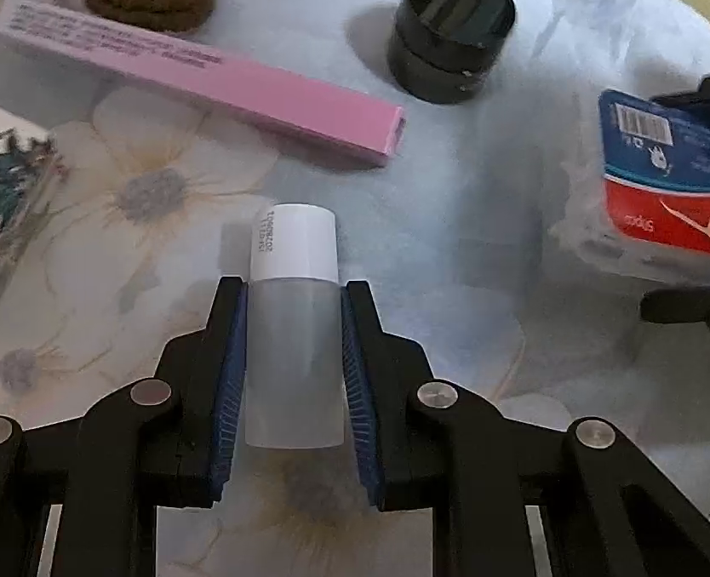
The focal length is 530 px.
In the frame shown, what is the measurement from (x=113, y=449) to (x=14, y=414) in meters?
0.07

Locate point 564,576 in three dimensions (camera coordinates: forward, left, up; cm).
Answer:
(6.2, -3.0, -4.2)

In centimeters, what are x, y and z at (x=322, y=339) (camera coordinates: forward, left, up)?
(11.4, 0.7, -1.1)

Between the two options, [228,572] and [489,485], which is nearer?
[489,485]

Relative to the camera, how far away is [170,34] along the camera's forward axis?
14.6 cm

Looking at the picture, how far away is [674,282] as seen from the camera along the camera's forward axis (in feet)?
0.34

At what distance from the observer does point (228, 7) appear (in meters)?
0.15

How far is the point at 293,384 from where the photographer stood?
0.365ft

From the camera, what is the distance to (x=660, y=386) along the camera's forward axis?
0.14 meters

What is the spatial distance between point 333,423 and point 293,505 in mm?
23

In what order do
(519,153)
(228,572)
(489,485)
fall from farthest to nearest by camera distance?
(519,153)
(228,572)
(489,485)

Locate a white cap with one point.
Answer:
[294, 244]

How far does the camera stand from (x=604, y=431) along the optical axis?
74 millimetres

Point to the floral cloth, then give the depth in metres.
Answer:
[142,187], 0.129 metres

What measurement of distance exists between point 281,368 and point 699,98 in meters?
0.13

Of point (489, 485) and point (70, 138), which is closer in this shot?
point (489, 485)

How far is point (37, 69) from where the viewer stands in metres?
0.14

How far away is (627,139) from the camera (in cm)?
10.0

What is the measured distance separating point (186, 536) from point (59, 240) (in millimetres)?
82
